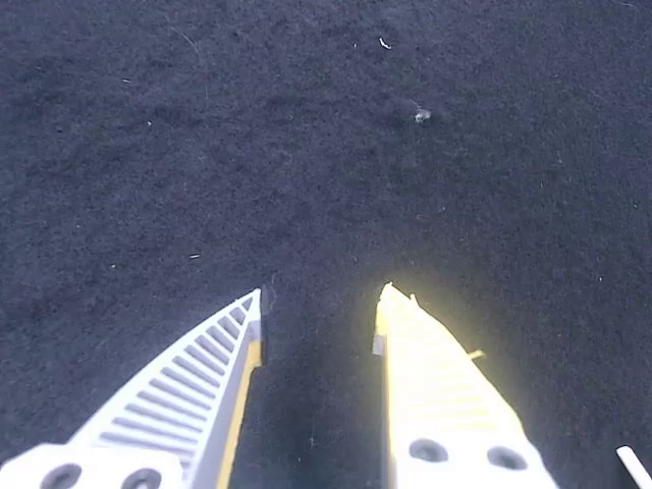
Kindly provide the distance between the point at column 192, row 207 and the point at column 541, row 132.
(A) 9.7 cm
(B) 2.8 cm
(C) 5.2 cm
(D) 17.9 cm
D

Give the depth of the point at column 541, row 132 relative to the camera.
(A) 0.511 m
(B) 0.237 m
B

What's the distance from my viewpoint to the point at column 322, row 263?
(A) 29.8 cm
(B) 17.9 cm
B

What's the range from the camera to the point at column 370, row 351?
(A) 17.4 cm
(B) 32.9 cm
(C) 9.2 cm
A

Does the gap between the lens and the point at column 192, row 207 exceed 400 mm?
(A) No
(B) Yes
A

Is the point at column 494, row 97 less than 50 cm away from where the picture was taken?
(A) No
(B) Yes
B

